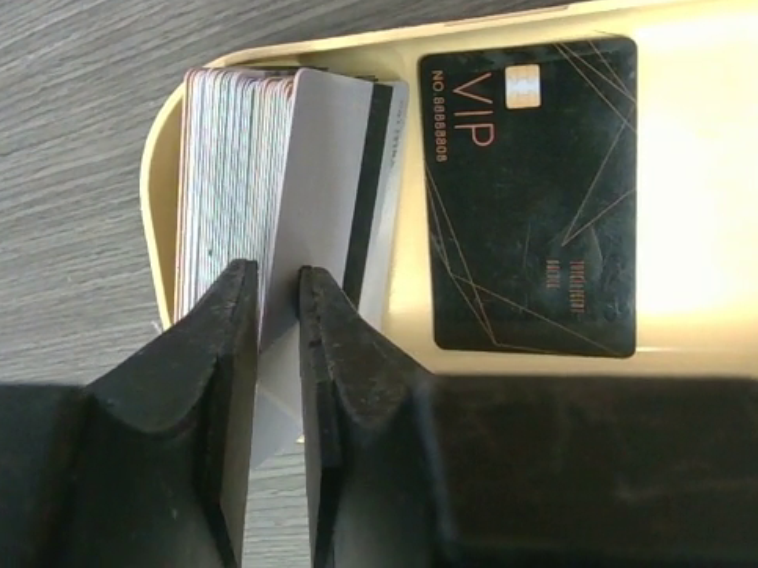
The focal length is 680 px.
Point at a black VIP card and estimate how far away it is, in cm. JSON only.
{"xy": [532, 200], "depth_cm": 17.2}
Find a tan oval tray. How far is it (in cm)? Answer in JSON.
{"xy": [752, 145], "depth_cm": 16.7}
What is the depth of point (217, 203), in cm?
14.2
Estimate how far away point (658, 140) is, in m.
0.17
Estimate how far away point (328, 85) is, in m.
0.14
